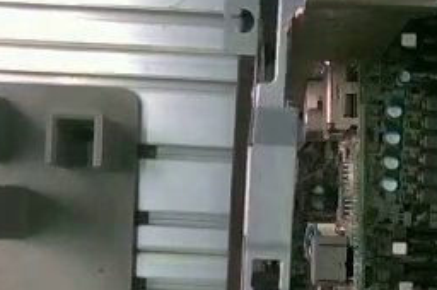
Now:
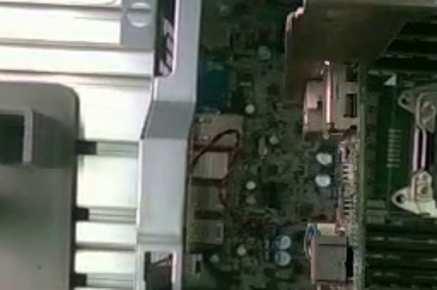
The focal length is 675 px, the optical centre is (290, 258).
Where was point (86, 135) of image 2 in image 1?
[148, 139]
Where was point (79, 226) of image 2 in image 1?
[141, 229]
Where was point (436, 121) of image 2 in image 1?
out of view
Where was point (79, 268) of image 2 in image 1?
[140, 272]
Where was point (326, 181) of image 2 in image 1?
[393, 186]
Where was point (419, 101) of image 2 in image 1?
out of view
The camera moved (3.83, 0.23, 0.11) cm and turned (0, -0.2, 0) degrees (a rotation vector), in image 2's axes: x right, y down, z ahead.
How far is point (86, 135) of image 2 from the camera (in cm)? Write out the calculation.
Same point in image 1: (148, 139)
Lens distortion: small
Corrected for the turn = (148, 139) rotated by (0, 0.2, 0) degrees = (150, 139)
Parallax in x = 150 - 86 = 64 px
Pixels from centre = 150 - 290 = -140 px
Depth = (focal length * move right - pixels from centre * move ahead) / parallax = (675 * 3.83 - (-140) * 0.11) / 64 = (2585.25 - (-15.4)) / 64 = 2600.65 / 64 = 40.6 cm
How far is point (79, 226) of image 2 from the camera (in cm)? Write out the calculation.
Same point in image 1: (141, 229)
Lens distortion: small
Corrected for the turn = (141, 229) rotated by (0, 0.2, 0) degrees = (143, 229)
Parallax in x = 143 - 79 = 64 px
Pixels from centre = 143 - 290 = -147 px
Depth = (focal length * move right - pixels from centre * move ahead) / parallax = (675 * 3.83 - (-147) * 0.11) / 64 = (2585.25 - (-16.17)) / 64 = 2601.42 / 64 = 40.6 cm
